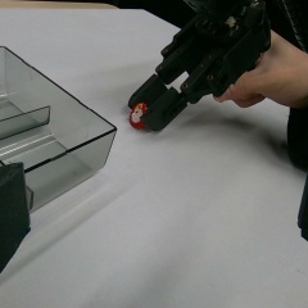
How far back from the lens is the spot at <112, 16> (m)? 0.538 m
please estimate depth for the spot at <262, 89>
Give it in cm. 27.9 cm
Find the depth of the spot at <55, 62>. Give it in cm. 32.0 cm
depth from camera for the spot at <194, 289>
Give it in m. 0.161 m
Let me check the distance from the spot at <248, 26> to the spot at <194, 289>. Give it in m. 0.200 m
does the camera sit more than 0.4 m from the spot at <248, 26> no
